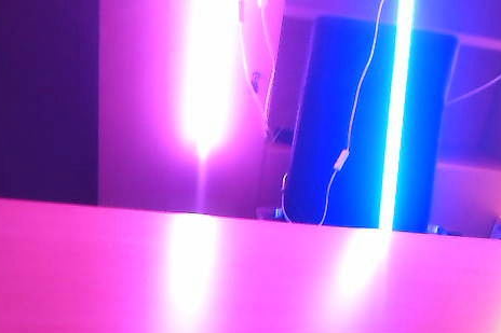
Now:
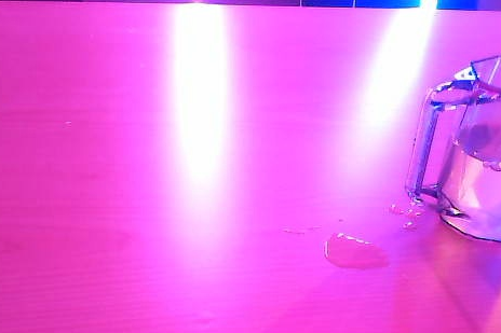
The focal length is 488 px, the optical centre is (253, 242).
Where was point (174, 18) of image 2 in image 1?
[172, 229]
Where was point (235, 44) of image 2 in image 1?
[223, 260]
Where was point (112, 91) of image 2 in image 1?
[121, 305]
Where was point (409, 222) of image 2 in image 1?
out of view
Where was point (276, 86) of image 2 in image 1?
[252, 307]
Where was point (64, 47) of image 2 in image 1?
[84, 256]
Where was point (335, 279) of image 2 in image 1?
out of view
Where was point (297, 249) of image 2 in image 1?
out of view
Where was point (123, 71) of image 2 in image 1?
[131, 284]
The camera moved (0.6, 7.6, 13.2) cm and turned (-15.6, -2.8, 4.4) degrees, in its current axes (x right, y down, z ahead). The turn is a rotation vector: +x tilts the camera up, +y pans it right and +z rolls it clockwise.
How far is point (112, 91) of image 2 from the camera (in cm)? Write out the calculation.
Match in image 1: (121, 305)
Lens distortion: small
Corrected for the turn = (121, 305) rotated by (15.6, 2.8, -4.4) degrees = (146, 180)
Disparity in y = 180 - 91 = 89 px
Pixels from centre = 180 - 242 = -62 px
Depth = (focal length * move down - pixels from centre * move ahead) / disparity = (488 * 7.6 - (-62) * 13.2) / 89 = (3708.8 - (-818.4)) / 89 = 4527.2 / 89 = 50.9 cm
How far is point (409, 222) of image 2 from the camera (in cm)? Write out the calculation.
Match in image 1: out of view, so can't triangulate
Depth by eye ≈ 34.8 cm
